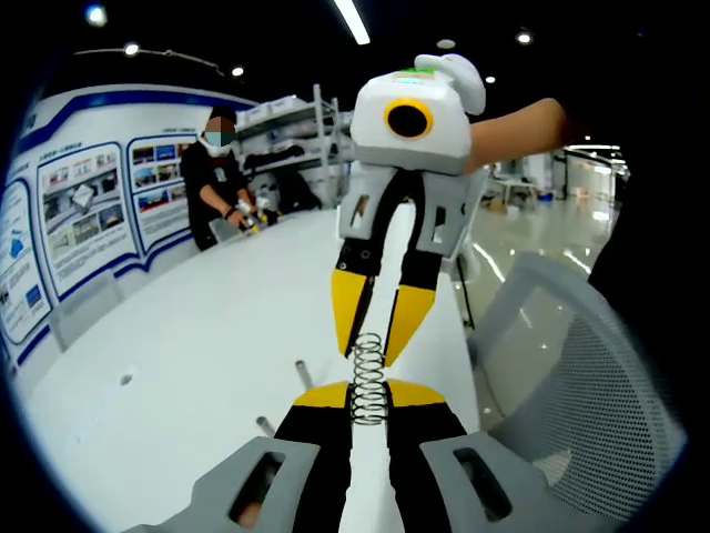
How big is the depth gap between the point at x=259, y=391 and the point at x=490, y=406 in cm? by 5.0 cm
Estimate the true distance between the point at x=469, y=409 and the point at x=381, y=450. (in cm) ~11.3 cm
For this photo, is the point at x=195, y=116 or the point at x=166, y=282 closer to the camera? The point at x=166, y=282 is in front.
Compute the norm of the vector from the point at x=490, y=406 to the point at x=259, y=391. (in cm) approx 31.0 cm
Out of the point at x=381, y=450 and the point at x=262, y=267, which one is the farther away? That would be the point at x=262, y=267.
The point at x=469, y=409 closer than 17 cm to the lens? No.
